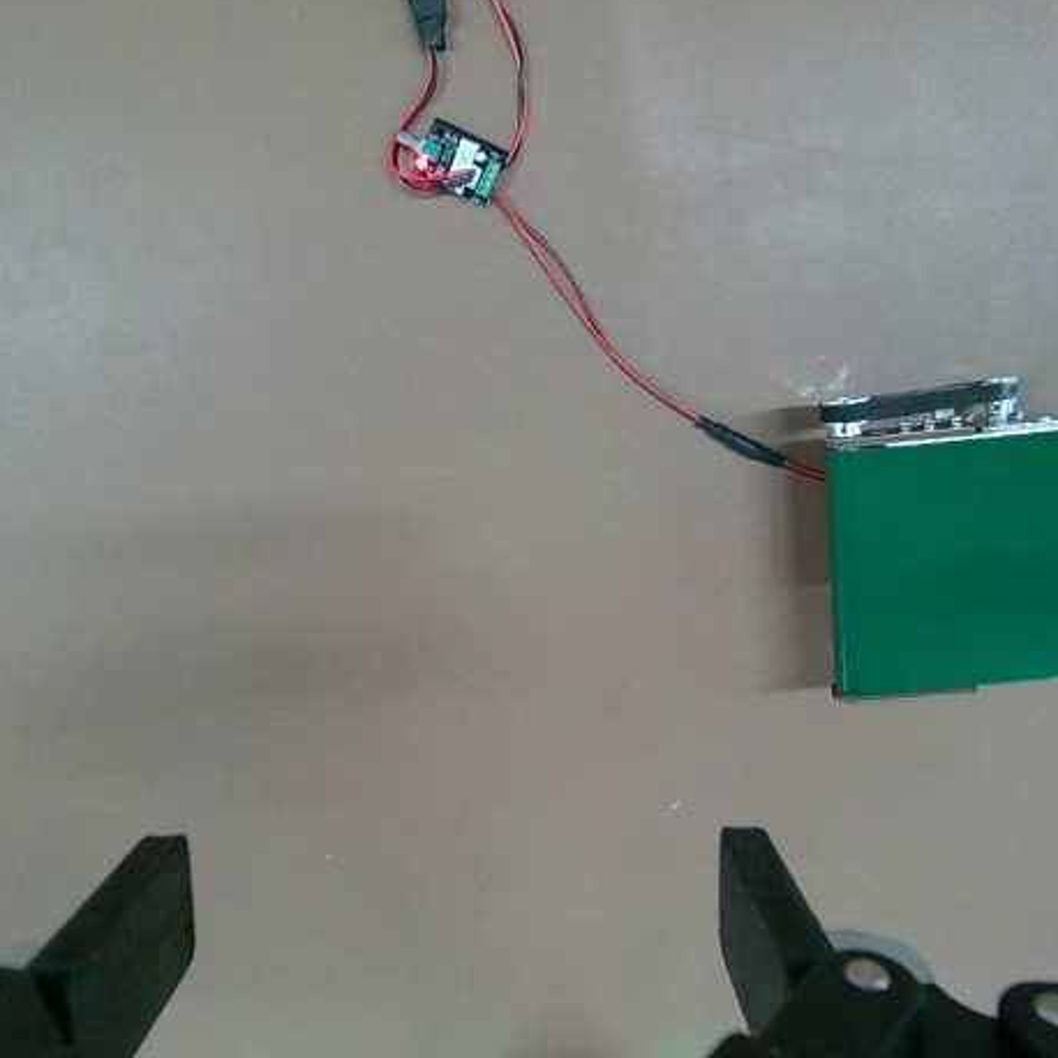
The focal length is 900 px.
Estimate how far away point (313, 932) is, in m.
0.653
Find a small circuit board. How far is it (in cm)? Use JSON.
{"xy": [451, 151], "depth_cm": 53.3}
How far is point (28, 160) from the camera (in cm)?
55.3
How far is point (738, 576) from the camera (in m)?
0.588
